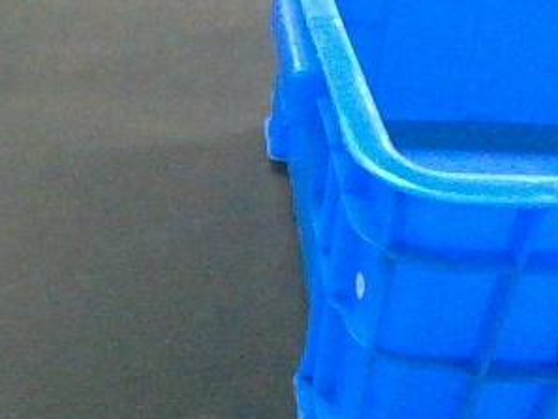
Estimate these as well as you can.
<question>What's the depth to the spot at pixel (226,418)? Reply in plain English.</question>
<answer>0.360 m from the camera.</answer>
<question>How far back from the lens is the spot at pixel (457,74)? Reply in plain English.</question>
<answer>I'd estimate 0.559 m.</answer>
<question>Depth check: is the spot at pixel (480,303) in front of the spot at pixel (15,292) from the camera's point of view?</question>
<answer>Yes</answer>
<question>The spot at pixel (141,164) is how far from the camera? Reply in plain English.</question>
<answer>It's roughly 0.530 m from the lens.</answer>
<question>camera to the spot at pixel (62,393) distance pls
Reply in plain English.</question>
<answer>Maybe 0.360 m.</answer>
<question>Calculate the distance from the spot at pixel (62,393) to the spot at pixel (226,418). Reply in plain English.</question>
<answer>Around 0.079 m.</answer>
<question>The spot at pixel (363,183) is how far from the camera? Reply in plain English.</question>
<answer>0.241 m or so.</answer>
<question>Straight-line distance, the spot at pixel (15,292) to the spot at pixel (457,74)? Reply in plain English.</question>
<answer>I'd say 0.342 m.</answer>
